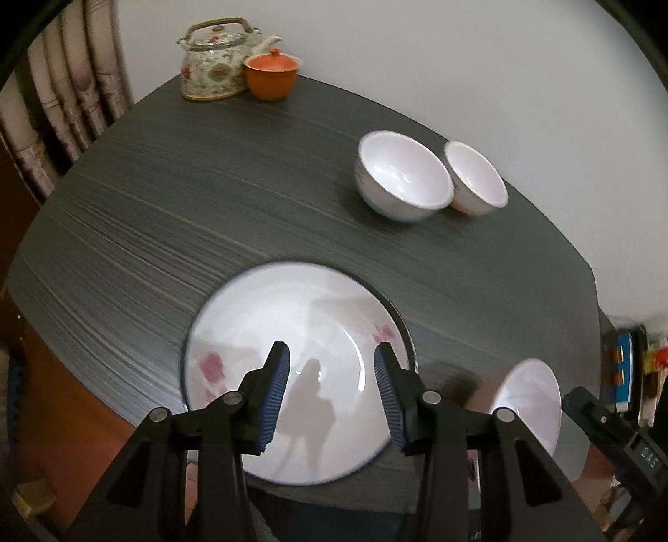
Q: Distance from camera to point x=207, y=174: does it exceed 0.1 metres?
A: yes
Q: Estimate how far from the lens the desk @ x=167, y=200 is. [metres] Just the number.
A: 0.223
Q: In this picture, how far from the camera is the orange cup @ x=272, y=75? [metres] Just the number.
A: 0.263
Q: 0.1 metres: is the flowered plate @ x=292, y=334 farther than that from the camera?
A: yes
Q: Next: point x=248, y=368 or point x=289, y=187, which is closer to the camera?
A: point x=248, y=368
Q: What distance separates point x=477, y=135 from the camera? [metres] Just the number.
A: 0.368
